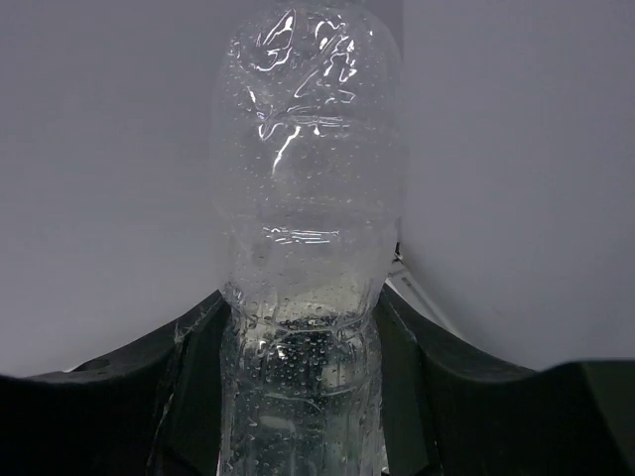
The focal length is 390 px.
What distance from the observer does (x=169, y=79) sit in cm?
44.4

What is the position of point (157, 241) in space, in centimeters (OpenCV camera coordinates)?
(-23.2, 0.1, 56.0)

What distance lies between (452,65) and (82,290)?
0.582 metres

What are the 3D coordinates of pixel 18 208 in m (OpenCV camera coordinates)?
(-0.360, -0.038, 0.463)

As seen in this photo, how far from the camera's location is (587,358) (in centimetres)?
41.0

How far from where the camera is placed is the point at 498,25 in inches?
15.05

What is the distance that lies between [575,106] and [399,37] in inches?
10.83

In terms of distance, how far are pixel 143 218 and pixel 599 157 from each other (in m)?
0.520

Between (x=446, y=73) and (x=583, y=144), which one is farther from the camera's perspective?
(x=446, y=73)

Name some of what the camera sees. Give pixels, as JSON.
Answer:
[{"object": "clear bottle", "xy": [309, 198]}]

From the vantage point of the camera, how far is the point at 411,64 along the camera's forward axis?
1.786ft

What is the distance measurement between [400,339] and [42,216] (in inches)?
20.85

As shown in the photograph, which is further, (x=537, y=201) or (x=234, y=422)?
(x=537, y=201)

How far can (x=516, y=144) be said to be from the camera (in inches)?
16.19

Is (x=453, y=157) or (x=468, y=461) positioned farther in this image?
(x=453, y=157)

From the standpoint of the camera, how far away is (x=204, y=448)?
0.103 meters

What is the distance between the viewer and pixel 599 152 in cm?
32.6

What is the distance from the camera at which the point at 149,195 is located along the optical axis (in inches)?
20.30
